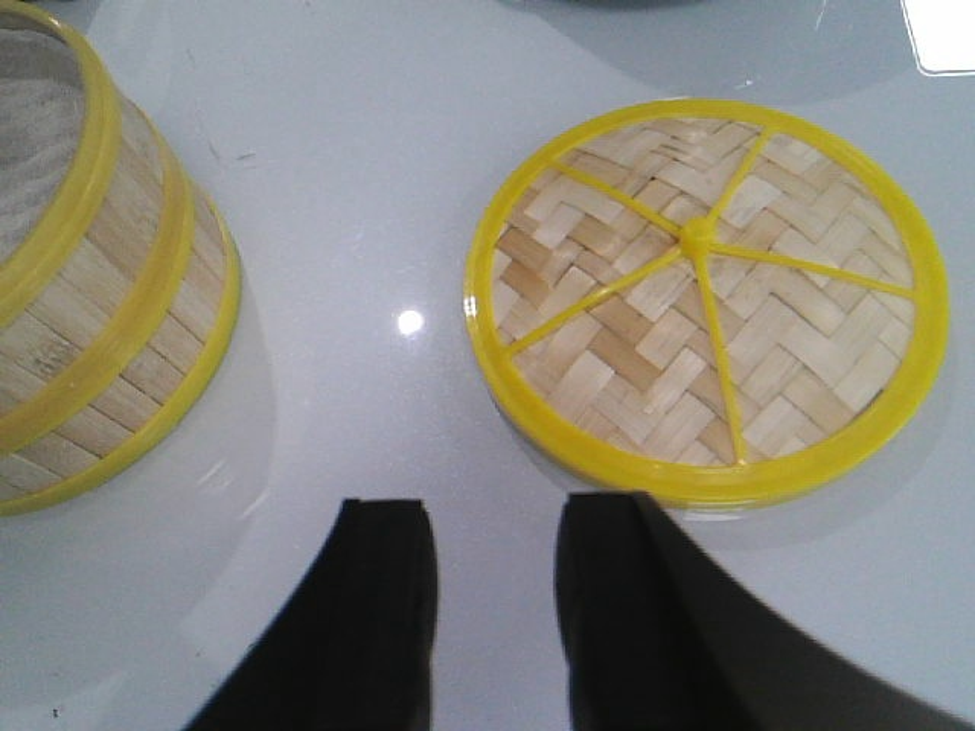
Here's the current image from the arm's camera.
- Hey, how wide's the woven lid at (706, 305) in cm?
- 21.7 centimeters.
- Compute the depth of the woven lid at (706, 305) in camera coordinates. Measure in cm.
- 32.9 centimeters.
